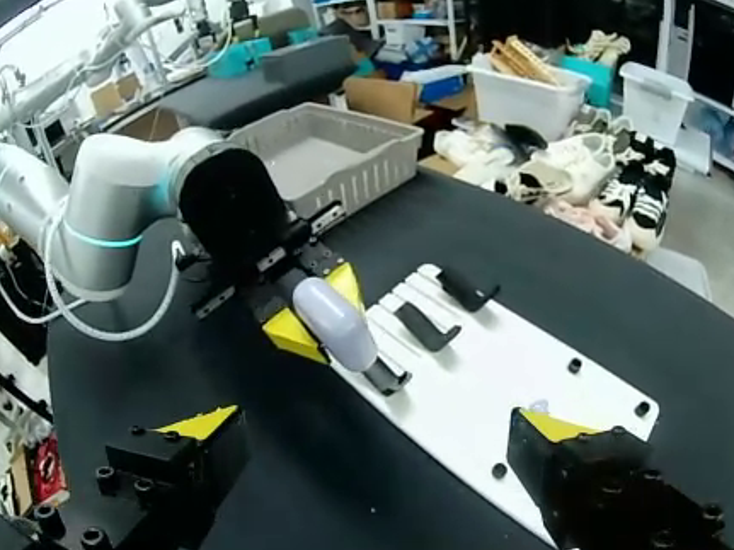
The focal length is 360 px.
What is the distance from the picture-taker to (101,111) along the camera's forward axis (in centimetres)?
220.0

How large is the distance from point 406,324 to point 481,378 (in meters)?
0.09

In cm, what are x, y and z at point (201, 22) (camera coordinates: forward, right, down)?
(145.0, -91.0, -137.3)

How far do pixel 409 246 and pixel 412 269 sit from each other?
0.144 ft

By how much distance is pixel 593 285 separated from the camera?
0.35 m

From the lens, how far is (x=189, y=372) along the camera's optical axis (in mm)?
360

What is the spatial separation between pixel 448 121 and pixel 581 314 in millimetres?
1845

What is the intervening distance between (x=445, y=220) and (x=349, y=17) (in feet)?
14.48

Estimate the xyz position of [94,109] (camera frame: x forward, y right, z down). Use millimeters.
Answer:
(2340, -2519, -1526)

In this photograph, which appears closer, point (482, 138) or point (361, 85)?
point (482, 138)

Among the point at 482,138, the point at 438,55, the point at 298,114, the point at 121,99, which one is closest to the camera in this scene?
the point at 298,114

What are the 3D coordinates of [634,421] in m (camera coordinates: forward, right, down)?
(0.231, 0.233, 0.128)

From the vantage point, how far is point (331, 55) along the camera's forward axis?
1.27 metres

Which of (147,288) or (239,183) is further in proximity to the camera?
(147,288)

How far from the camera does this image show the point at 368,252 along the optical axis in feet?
1.48

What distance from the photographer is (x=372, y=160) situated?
48.3 centimetres

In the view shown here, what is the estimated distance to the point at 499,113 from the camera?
1.15 m

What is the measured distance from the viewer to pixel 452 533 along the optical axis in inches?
8.40

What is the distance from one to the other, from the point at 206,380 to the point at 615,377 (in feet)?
1.35

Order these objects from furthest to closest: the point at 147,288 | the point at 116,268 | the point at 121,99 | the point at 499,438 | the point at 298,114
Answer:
the point at 121,99 → the point at 298,114 → the point at 147,288 → the point at 116,268 → the point at 499,438

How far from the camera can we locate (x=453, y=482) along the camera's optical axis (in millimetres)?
243

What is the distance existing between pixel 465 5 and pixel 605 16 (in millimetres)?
1336
